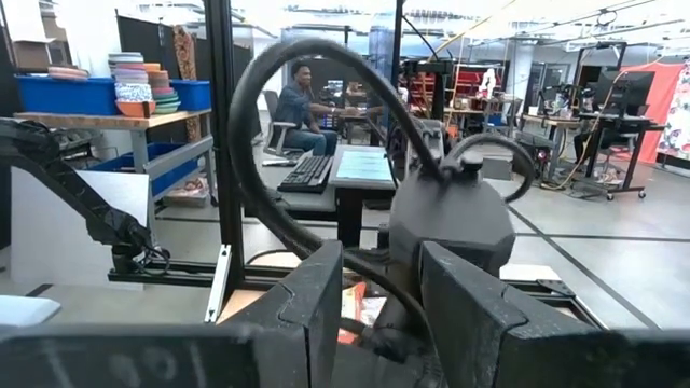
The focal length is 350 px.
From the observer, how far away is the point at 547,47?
572.5cm

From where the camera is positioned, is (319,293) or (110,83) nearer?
(319,293)

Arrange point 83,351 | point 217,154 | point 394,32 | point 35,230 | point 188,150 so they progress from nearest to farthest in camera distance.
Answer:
point 83,351, point 217,154, point 394,32, point 35,230, point 188,150

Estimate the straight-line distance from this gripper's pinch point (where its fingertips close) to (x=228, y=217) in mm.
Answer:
707

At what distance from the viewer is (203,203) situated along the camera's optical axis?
4.095m

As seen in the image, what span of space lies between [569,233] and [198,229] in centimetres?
384.5

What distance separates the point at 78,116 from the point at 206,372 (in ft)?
11.616

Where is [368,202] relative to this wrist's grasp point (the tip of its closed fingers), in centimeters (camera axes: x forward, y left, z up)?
(109.5, -4.7, 0.4)

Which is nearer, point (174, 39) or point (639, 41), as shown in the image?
point (174, 39)

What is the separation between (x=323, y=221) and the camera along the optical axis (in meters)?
1.274

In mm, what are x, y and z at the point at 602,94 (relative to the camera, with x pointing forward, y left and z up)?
(4854, -3542, 1465)

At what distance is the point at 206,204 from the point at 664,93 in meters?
7.006

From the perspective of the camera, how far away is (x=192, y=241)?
3.163 metres

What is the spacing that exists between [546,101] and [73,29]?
5987mm

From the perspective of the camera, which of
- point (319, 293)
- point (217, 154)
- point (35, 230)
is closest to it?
point (319, 293)

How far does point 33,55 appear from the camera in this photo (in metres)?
3.182

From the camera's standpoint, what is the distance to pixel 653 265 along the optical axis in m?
3.040

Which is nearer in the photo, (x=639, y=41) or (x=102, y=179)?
(x=102, y=179)

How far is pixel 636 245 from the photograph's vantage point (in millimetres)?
3433

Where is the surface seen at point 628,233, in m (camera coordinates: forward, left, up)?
(3.667, -2.953, -0.379)

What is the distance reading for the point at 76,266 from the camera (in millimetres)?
2551

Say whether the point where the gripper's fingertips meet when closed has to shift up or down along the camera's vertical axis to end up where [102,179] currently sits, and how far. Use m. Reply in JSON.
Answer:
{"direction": "up", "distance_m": 0.157}

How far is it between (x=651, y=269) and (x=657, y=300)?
536 mm

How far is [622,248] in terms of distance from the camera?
10.983ft

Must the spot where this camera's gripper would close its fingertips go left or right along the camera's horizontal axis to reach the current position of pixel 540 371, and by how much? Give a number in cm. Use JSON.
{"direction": "right", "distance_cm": 1.9}

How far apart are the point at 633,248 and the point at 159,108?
183.70 inches

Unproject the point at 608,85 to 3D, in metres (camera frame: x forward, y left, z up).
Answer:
(4.793, -3.589, 1.568)
